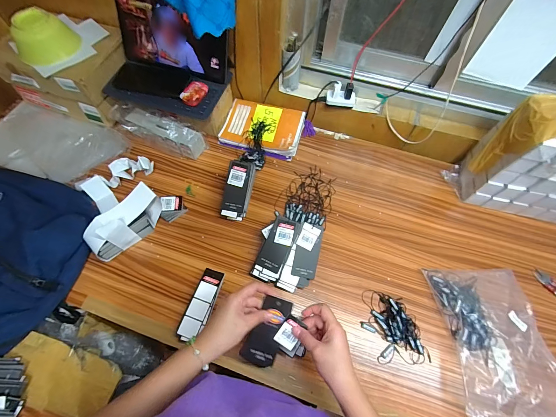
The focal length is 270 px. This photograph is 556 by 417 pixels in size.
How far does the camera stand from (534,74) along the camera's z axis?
562 mm

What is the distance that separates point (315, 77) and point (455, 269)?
1.857 feet

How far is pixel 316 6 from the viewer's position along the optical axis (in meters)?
0.580

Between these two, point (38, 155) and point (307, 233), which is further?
point (38, 155)

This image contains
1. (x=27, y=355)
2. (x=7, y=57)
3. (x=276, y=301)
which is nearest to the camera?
(x=276, y=301)

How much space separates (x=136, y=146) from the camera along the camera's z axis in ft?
2.233

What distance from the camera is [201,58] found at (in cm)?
63.4

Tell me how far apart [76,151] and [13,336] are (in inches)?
15.25

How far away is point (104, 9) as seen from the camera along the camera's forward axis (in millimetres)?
668

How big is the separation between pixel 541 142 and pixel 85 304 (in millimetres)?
886

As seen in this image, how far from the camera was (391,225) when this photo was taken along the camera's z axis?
0.619 m

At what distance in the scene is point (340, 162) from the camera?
69.8 centimetres

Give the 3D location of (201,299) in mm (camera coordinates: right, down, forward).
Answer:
(-143, 170, 507)

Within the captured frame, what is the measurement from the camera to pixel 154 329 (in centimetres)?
51.8

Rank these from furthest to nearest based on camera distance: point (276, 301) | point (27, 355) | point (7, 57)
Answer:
point (7, 57) → point (27, 355) → point (276, 301)

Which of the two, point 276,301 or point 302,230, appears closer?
point 276,301

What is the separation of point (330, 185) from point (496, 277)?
398mm

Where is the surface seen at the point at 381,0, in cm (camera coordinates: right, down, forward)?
(21.4, -43.0, 55.9)

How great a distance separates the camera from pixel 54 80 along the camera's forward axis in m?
0.614

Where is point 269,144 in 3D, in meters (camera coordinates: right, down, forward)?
(-0.021, -0.167, 0.706)

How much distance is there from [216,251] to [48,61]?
57.6 centimetres

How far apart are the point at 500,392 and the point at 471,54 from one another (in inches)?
24.99
